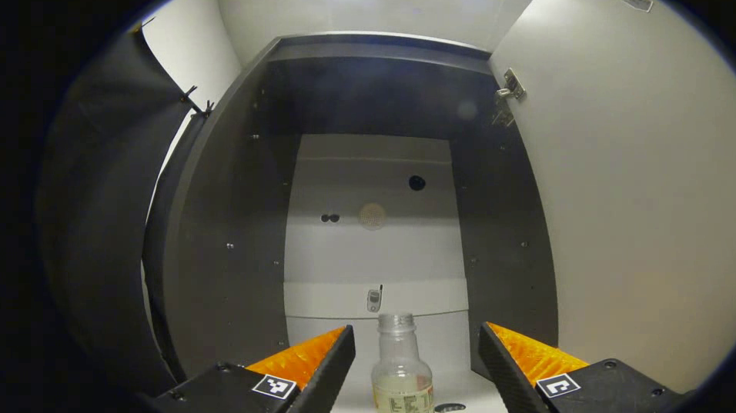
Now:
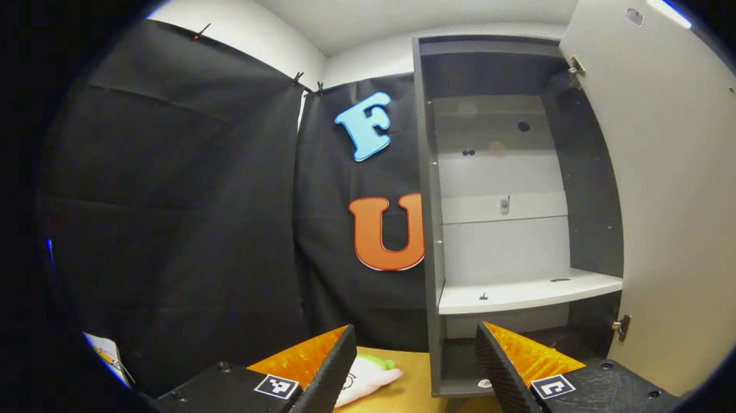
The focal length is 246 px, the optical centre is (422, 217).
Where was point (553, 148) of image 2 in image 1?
[456, 215]
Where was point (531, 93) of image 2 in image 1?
[437, 135]
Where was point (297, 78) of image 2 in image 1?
[189, 93]
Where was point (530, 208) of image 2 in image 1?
[413, 302]
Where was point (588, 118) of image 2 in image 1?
[519, 173]
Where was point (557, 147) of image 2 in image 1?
[461, 214]
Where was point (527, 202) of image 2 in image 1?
[409, 294]
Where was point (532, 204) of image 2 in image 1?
[415, 297]
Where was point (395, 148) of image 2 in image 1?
hidden
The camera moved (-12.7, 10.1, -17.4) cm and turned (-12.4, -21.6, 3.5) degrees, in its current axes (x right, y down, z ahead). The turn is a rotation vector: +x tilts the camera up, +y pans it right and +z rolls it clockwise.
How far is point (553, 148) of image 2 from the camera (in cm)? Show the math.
Same point in image 1: (456, 215)
Lens distortion: too large to triangulate
Estimated depth ≈ 57.2 cm
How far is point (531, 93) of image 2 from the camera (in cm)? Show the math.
Same point in image 1: (437, 135)
Lens distortion: too large to triangulate
Estimated depth ≈ 56.1 cm
